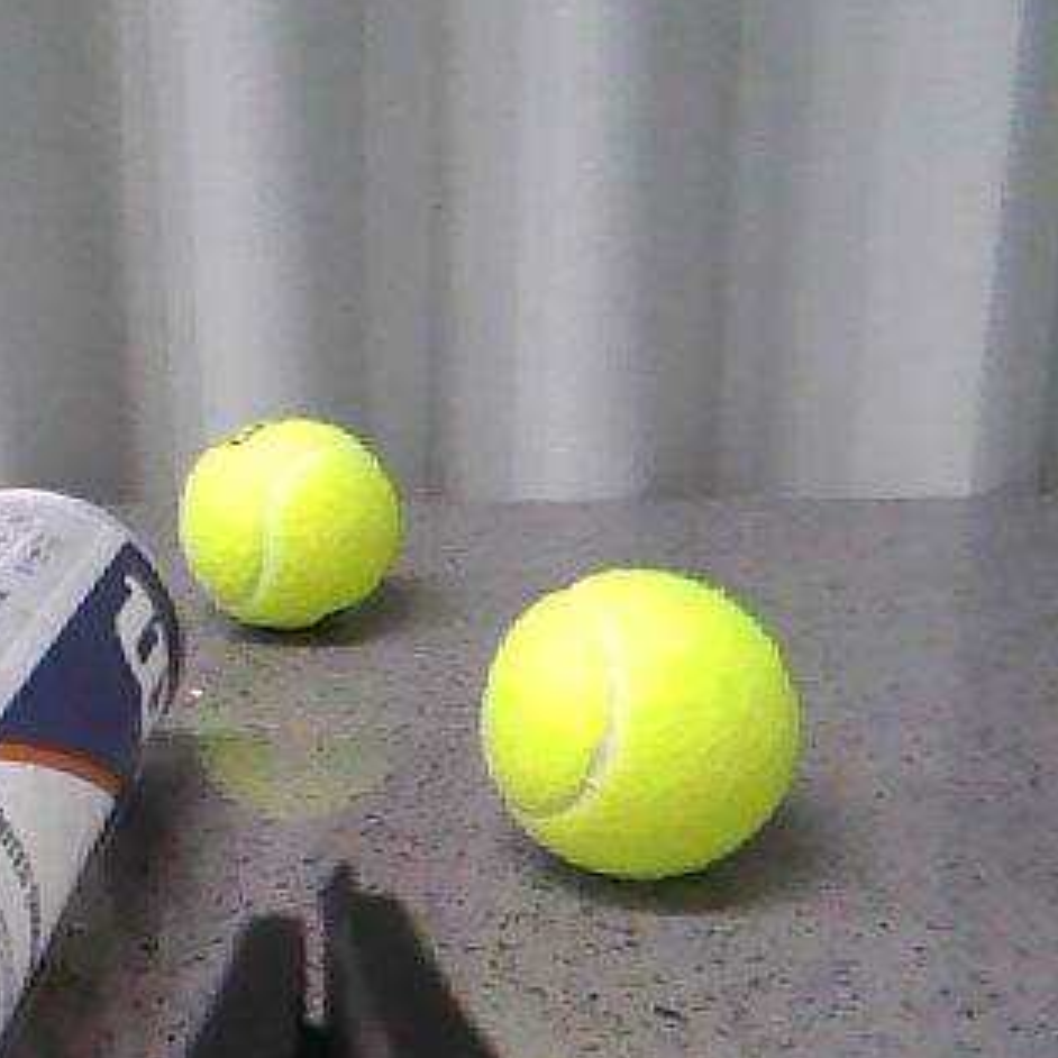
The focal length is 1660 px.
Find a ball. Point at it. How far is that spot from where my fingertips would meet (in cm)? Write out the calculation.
Where the fingertips would meet: pixel (338, 1029), depth ≈ 11.7 cm
Ball: pixel (638, 726), depth ≈ 33.3 cm
Ahead = object depth − fingertip depth = 33.3 − 11.7 = 21.6 cm
Right of the fingertips ≈ 6.6 cm
Down from the fingertips ≈ -0.1 cm
Total distance = √(ahead² + right² + down²) = √(21.6² + 6.6² + (-0.1)²) = 22.6 cm
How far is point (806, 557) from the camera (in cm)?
58.2
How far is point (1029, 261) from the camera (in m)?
0.633
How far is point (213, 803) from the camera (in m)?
0.404
